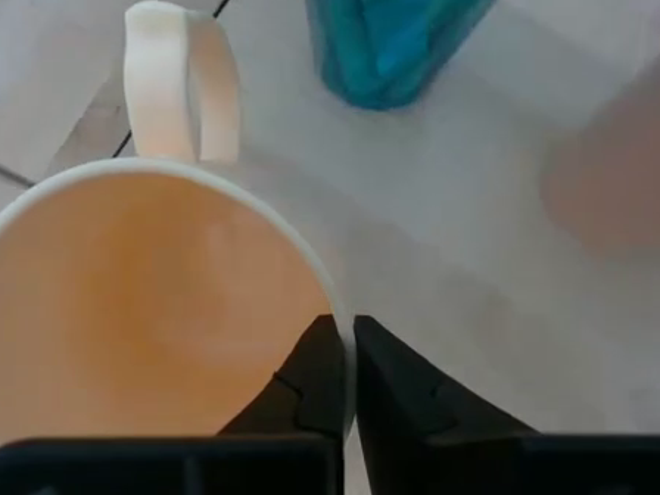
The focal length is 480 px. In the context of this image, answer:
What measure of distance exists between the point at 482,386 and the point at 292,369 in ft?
0.56

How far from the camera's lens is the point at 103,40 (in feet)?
0.93

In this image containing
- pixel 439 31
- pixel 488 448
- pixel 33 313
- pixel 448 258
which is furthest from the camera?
pixel 448 258

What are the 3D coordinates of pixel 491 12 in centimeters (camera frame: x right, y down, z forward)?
(8.1, -11.8, 24.5)

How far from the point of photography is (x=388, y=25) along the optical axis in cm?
16.7

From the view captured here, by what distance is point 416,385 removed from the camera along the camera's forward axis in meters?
0.07

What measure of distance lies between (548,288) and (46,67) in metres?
0.31

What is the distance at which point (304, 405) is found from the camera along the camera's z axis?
0.211ft

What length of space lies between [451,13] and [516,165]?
0.316ft

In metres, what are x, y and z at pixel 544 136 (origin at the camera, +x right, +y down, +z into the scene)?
(0.103, -0.054, 0.238)

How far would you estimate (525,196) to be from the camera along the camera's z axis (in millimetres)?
233

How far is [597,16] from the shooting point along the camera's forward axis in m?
0.30

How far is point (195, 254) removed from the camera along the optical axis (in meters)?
0.14

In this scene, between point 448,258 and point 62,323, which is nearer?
point 62,323

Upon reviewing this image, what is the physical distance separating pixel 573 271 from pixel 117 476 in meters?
0.23

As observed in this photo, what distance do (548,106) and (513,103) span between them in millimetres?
17

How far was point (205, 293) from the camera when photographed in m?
0.15

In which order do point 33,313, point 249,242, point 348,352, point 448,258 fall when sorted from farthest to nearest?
1. point 448,258
2. point 249,242
3. point 33,313
4. point 348,352

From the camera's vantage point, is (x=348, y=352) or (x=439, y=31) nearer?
(x=348, y=352)

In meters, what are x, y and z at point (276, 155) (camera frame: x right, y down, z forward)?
(-0.026, -0.045, 0.231)

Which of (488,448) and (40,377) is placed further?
(40,377)

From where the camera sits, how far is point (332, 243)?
0.23 meters

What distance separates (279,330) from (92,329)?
54 mm
